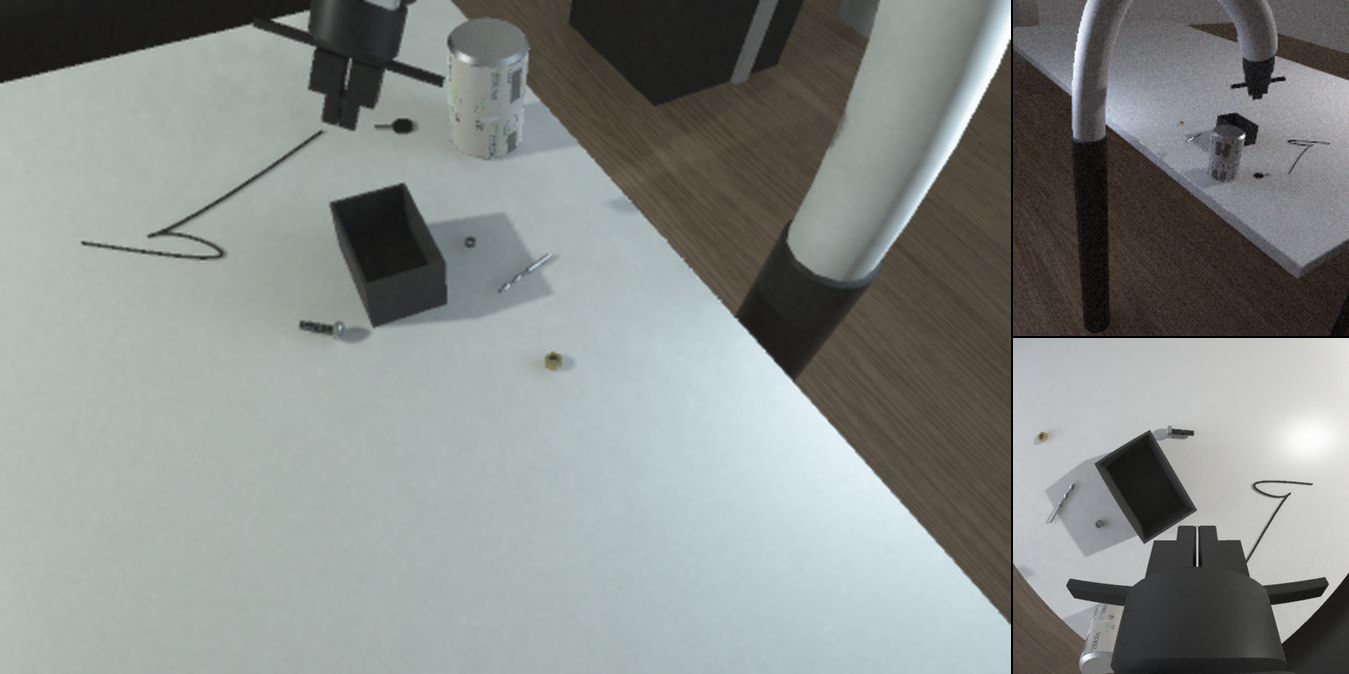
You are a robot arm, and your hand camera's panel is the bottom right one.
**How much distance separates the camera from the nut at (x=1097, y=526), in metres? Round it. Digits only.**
0.24

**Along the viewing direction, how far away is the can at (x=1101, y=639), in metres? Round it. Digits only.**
0.17

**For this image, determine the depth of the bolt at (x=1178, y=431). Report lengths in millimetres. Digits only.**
240

